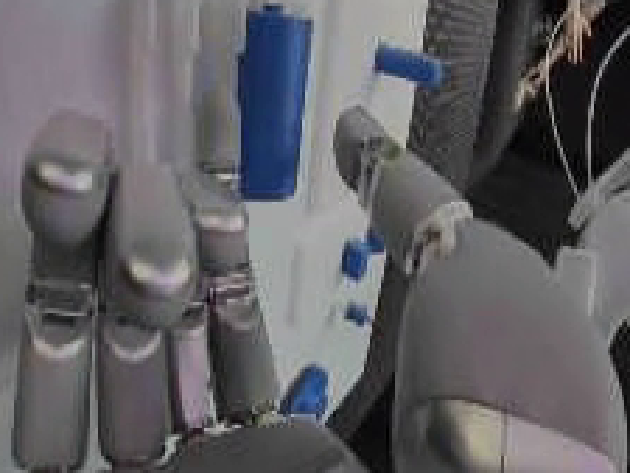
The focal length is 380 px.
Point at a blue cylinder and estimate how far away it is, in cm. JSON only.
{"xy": [273, 65], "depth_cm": 13.4}
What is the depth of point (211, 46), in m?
0.14
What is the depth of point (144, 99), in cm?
12.5
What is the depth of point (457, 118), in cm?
49.1
